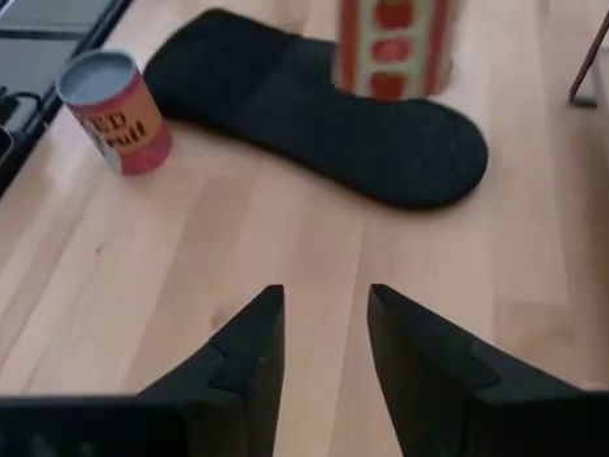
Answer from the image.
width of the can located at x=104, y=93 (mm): 59
